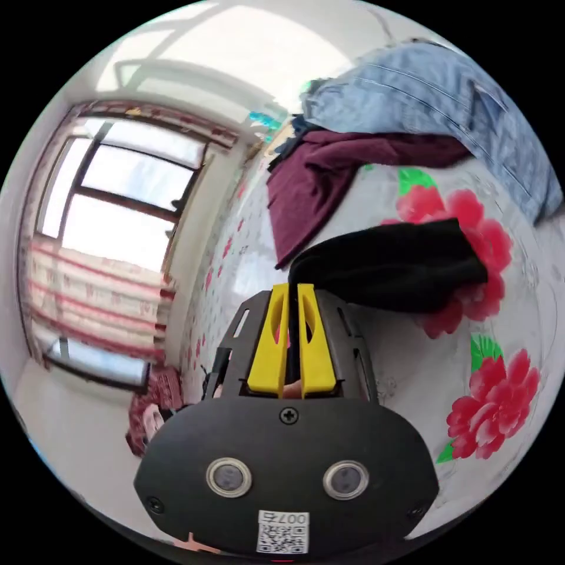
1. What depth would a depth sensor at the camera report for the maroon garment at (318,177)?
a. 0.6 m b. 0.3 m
b
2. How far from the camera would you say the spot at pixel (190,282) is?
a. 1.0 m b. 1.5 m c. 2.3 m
b
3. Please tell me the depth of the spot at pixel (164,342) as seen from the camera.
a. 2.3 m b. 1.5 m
b
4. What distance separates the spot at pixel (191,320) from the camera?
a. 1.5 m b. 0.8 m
a
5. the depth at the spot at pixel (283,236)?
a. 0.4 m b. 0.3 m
a
